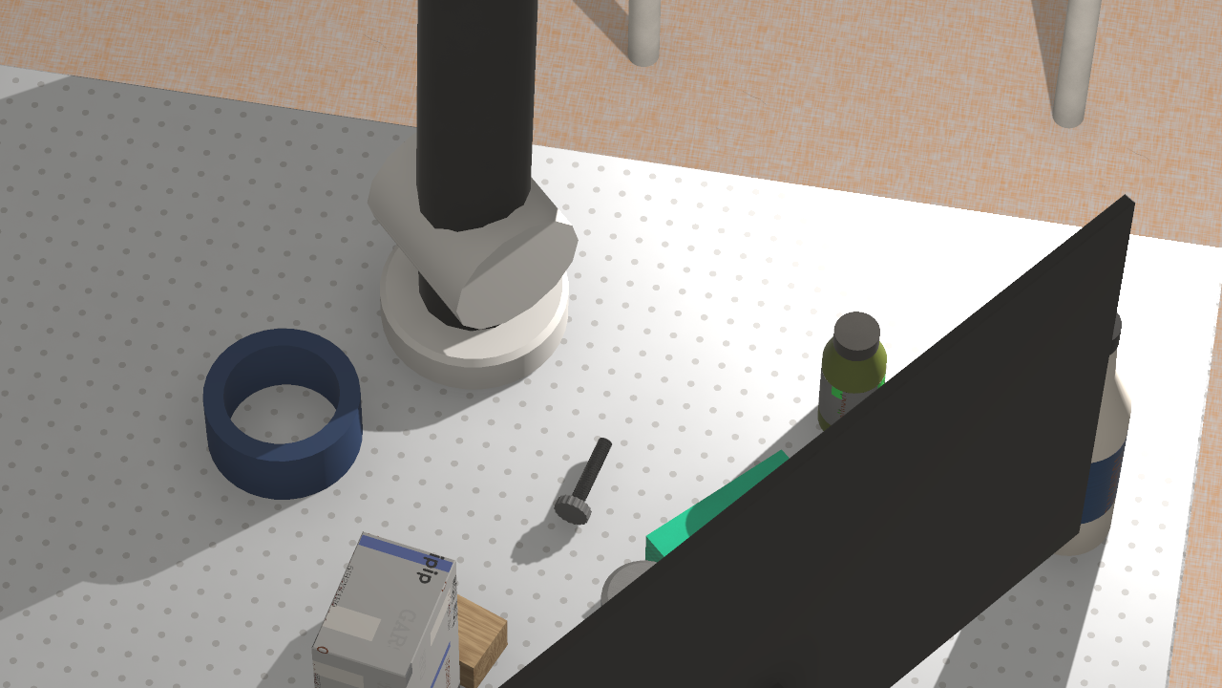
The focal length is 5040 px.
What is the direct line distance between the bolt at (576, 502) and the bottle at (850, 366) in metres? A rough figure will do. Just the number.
0.2
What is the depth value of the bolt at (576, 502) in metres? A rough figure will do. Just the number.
3.3
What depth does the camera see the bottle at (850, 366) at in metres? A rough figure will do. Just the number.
3.3
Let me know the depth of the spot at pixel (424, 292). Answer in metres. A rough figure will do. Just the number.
3.3
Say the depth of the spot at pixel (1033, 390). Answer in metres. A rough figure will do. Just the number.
2.9
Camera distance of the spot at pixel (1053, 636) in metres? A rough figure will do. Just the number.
3.3
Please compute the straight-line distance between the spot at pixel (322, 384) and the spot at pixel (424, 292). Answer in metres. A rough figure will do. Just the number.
0.1
